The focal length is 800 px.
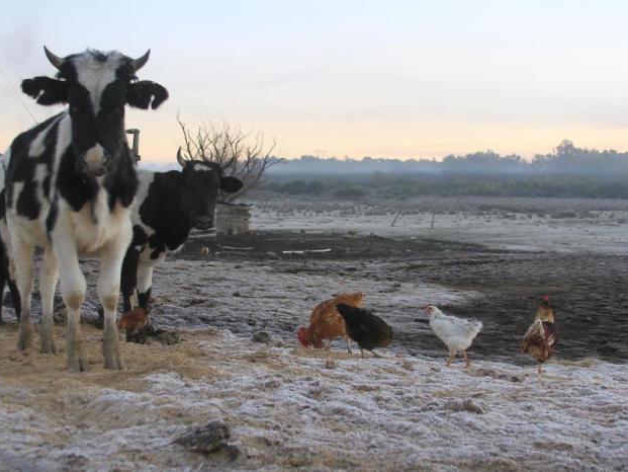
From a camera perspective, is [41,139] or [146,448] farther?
[41,139]

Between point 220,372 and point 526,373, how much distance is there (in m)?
3.29

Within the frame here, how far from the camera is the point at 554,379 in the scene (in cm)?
776

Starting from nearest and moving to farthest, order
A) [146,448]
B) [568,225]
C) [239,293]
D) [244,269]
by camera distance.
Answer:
[146,448], [239,293], [244,269], [568,225]

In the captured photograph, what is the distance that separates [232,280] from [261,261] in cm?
440

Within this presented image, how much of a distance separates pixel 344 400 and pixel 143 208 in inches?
217

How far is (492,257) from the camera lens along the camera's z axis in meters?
22.7

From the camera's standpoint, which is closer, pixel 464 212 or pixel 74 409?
pixel 74 409

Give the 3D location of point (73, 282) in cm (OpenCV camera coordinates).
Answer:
(-211, 40, 707)

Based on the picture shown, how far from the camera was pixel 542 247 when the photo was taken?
92.5 feet

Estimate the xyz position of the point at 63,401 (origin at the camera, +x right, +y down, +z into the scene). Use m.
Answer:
(-1.82, 1.20, 5.84)

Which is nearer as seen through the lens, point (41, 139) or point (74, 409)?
point (74, 409)

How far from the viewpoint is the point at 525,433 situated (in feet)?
18.1

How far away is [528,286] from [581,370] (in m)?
8.34

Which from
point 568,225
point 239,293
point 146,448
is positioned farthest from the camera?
point 568,225

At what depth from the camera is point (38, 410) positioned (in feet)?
18.5

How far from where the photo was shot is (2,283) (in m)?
10.0

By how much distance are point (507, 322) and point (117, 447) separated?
8.50m

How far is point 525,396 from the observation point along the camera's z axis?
6633 millimetres

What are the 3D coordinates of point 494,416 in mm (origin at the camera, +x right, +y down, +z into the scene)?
(1311, 1314, 5843)

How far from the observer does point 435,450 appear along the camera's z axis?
5120 mm

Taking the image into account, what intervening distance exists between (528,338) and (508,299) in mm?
6375

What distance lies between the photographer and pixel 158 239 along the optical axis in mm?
10632
